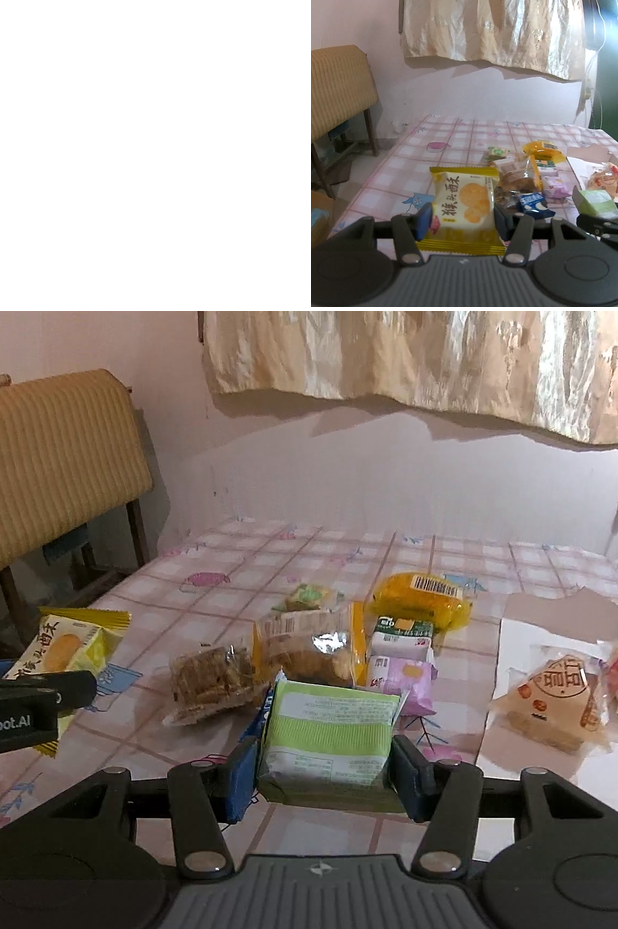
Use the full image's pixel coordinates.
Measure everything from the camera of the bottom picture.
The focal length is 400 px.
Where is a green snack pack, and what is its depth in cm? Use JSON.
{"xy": [332, 732], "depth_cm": 12.6}
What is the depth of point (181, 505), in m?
1.215
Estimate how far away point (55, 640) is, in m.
0.194
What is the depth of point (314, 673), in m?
0.308
